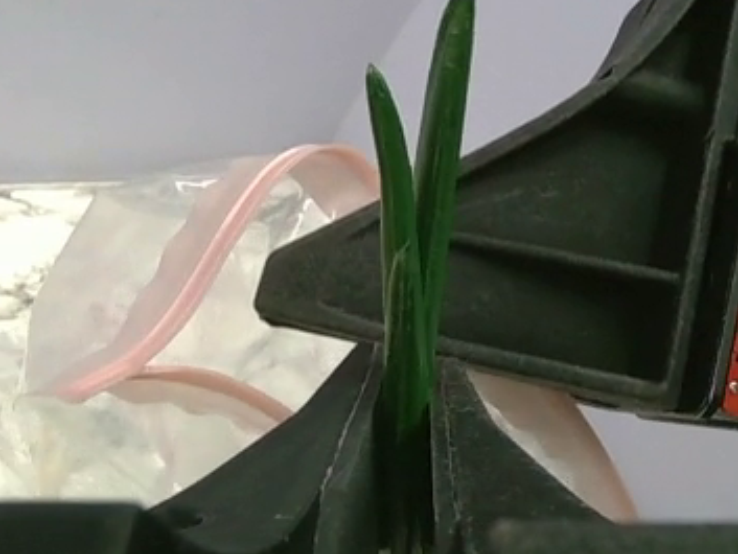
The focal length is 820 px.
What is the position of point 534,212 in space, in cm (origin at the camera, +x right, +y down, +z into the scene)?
(3.3, -1.3, 16.1)

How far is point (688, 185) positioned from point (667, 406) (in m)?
0.043

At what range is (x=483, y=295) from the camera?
158mm

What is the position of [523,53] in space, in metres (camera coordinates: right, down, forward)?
(0.153, -0.220, 0.795)

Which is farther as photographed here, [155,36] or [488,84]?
[488,84]

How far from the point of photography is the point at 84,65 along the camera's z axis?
65.7 cm

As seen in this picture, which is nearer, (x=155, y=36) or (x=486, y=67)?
(x=155, y=36)

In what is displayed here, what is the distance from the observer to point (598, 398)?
15.6 centimetres

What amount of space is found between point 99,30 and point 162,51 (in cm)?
6.5

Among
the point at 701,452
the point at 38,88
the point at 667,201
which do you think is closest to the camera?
the point at 667,201

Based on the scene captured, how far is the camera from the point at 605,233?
0.526ft

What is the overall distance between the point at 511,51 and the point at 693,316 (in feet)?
2.300

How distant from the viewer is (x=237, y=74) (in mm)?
775

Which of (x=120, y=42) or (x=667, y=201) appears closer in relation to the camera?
(x=667, y=201)

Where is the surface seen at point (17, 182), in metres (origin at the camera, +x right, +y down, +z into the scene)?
(-0.288, -0.078, 0.697)

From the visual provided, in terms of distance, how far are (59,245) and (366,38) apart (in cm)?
37.8

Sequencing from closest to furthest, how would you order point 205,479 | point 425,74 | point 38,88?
point 205,479, point 38,88, point 425,74

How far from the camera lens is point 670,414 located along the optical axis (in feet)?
0.498

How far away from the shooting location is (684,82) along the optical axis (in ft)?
0.520

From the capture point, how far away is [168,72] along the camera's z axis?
718 millimetres

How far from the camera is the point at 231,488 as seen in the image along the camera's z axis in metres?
0.086

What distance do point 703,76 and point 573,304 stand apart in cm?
5.2

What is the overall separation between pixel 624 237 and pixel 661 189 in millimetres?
13
